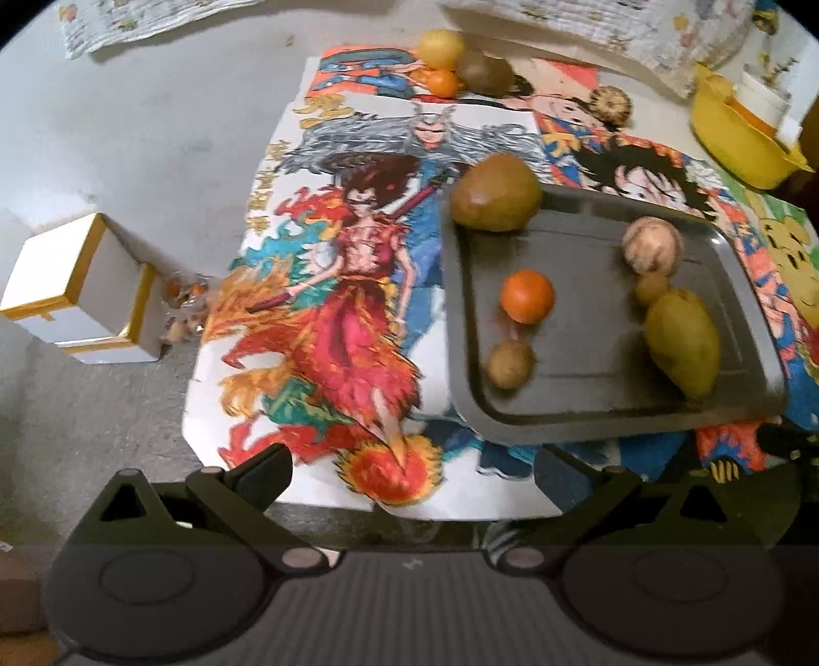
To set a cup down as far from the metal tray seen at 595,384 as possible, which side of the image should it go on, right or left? left
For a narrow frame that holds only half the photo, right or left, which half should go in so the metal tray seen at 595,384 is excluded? left
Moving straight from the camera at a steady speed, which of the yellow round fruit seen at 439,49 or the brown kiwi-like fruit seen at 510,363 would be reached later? the yellow round fruit
